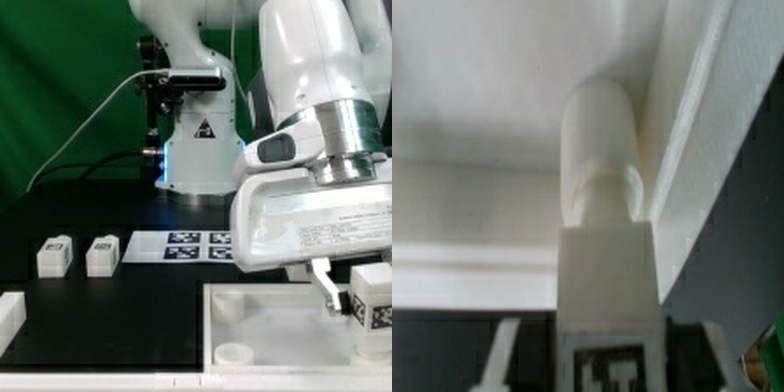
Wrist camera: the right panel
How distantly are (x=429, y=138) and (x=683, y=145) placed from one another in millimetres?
107

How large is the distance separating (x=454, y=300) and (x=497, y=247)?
3.0 centimetres

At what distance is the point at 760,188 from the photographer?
163mm

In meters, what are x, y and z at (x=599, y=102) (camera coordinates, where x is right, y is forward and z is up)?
(0.003, 0.111, 0.020)

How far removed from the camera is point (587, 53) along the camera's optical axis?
0.110 m

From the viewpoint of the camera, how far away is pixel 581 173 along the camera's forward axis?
10.1cm

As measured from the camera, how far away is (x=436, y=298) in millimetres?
127

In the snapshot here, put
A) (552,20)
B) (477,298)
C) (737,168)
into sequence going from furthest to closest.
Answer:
(737,168) > (477,298) > (552,20)

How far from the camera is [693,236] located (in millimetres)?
128

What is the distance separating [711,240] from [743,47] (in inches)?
4.53

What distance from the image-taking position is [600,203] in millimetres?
83

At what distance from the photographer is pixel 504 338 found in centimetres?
7.8

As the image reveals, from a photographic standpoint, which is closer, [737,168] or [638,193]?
[638,193]

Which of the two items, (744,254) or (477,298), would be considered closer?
(477,298)

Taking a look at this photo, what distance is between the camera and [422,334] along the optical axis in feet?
0.686

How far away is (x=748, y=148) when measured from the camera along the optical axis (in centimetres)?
14.6

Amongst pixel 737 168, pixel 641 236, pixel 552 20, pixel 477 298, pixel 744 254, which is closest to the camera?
pixel 641 236

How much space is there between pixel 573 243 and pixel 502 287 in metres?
0.065

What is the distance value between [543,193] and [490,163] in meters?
0.026

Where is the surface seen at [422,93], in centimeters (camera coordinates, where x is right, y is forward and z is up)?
(-6.8, 11.1, 2.2)

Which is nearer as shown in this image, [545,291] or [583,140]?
[583,140]

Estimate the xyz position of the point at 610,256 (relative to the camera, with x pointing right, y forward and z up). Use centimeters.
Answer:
(0.5, 7.7, -1.0)

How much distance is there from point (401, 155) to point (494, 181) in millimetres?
41
